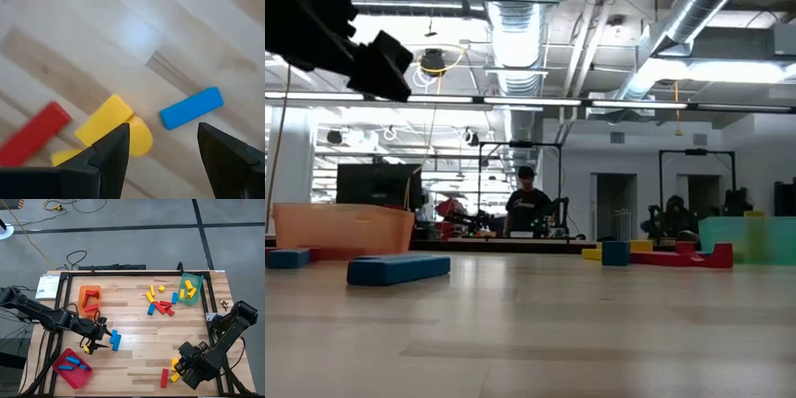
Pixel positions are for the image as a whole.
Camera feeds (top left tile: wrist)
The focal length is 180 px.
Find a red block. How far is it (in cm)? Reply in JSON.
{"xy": [32, 134], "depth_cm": 19.7}
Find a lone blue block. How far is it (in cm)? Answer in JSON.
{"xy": [191, 108], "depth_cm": 21.1}
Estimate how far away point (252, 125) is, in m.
0.24
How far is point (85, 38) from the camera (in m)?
0.21
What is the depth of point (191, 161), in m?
0.23
